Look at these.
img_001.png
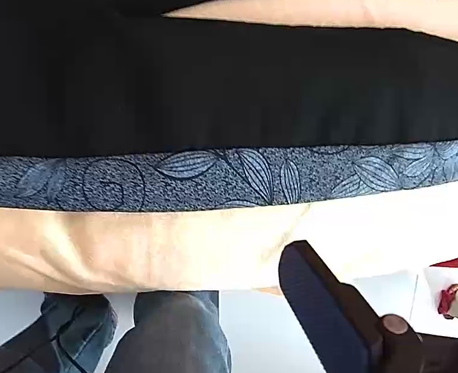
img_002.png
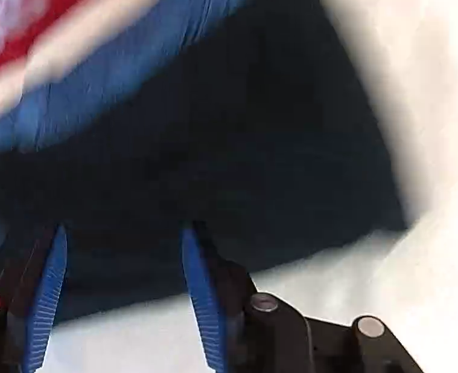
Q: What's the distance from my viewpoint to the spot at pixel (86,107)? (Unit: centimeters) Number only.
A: 24.1
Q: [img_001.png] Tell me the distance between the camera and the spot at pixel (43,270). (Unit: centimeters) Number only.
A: 29.7
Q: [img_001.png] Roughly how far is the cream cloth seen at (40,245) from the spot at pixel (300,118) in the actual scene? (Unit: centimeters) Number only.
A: 23.9
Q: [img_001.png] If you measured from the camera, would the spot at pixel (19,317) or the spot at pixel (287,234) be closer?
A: spot at pixel (287,234)
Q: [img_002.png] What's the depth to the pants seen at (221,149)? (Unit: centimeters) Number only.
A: 18.0
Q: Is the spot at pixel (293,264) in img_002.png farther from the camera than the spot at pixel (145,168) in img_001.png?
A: no
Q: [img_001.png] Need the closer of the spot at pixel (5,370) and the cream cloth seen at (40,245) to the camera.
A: cream cloth seen at (40,245)
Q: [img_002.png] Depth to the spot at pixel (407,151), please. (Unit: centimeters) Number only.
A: 14.5
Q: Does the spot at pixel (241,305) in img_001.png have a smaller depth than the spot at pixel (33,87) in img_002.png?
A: no
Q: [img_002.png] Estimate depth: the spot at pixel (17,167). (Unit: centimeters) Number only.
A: 28.8
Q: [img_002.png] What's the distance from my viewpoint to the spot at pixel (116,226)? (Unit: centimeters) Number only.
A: 21.4
